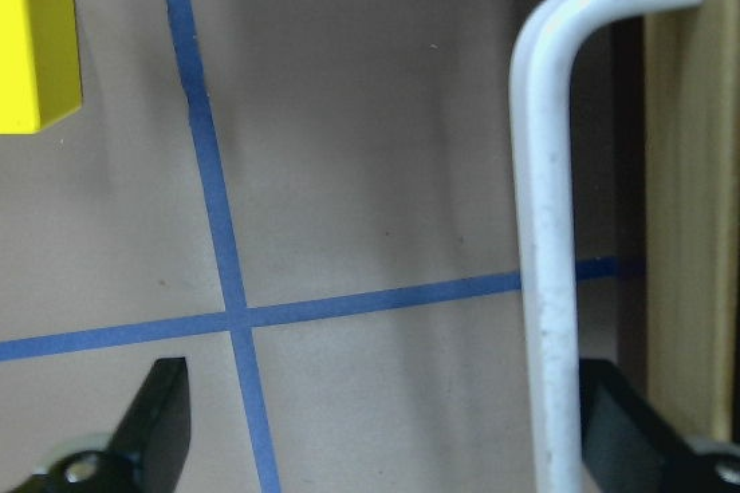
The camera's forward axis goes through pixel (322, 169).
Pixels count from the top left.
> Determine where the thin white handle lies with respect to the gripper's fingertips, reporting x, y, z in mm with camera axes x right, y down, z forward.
(37, -20, -24)
